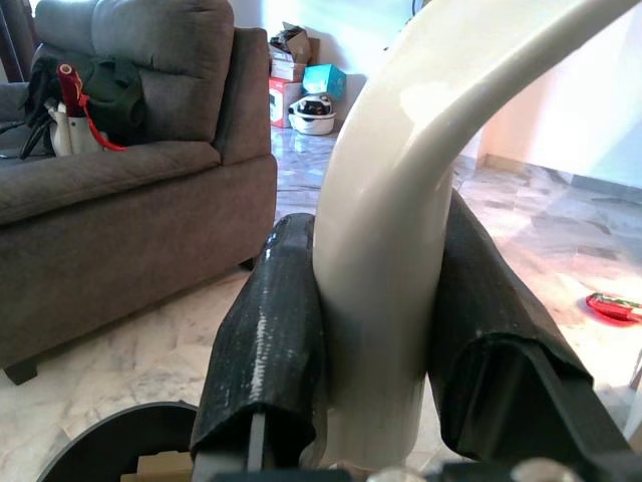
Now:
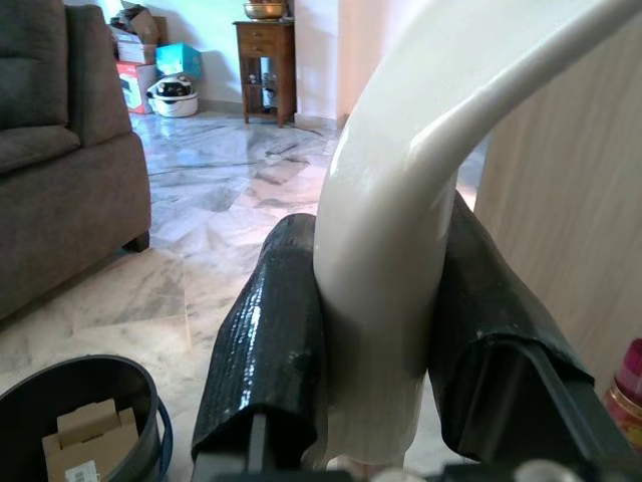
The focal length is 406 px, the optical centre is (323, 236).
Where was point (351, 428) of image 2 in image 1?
on the gripper
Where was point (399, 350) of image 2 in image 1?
on the gripper
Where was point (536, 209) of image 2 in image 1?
out of view
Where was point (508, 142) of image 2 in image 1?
out of view
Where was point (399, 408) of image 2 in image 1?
on the gripper
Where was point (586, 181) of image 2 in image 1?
out of view
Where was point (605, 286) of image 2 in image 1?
out of view
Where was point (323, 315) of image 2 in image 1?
on the gripper
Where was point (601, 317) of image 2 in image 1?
out of view
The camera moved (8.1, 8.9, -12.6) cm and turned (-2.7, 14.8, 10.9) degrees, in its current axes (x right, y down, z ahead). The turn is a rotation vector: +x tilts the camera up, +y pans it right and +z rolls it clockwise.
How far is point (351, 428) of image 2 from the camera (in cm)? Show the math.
Match in image 1: it moves with the camera, so can't triangulate
Depth by eye: about 8.1 cm
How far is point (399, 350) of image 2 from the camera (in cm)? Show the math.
Match in image 1: it moves with the camera, so can't triangulate
Depth by eye: about 6.8 cm
